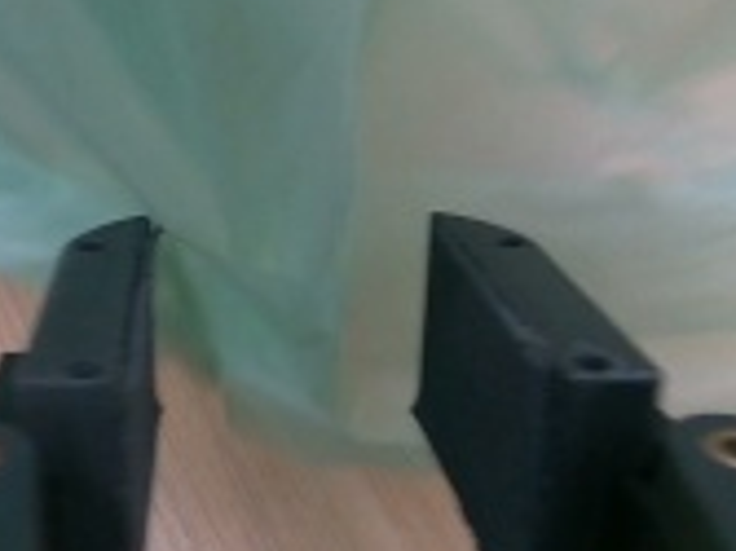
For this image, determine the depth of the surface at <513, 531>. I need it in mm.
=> ~82 millimeters
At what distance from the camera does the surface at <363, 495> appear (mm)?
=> ~168 millimeters
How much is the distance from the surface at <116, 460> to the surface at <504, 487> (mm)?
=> ~33 millimeters
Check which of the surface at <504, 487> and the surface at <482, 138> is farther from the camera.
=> the surface at <482, 138>
